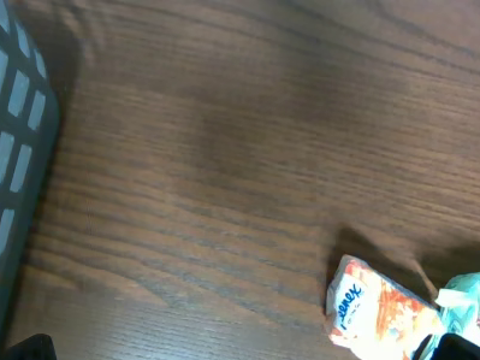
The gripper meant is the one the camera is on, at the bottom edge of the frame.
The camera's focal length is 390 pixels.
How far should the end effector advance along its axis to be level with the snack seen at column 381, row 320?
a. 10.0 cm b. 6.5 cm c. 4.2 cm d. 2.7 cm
a

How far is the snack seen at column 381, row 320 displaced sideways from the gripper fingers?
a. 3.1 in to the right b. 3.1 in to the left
a

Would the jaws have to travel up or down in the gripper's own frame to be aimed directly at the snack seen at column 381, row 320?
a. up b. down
b

